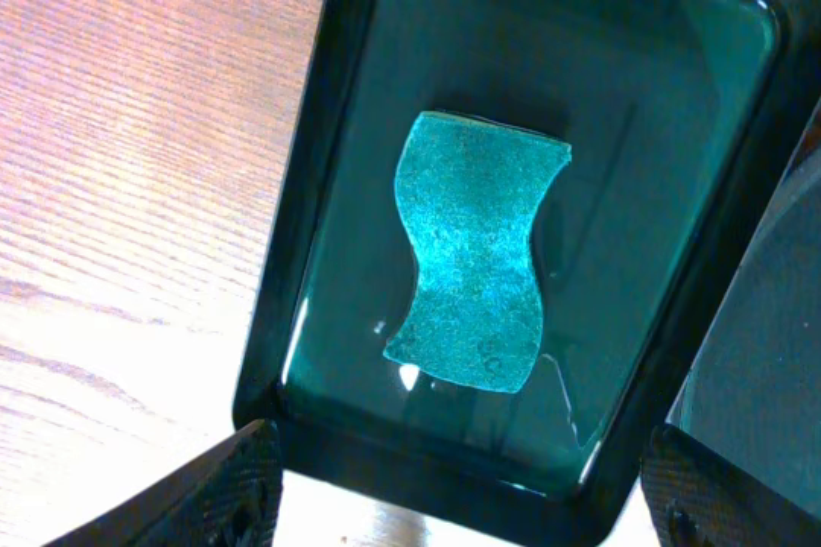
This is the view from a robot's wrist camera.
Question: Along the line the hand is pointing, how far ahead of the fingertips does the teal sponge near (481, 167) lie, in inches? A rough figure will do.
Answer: Close to 5 in.

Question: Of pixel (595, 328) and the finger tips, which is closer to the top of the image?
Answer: Pixel (595, 328) is closer to the top edge than the finger tips.

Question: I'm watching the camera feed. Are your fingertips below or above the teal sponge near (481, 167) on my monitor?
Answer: The fingertips appear below the teal sponge near (481, 167) in the picture.

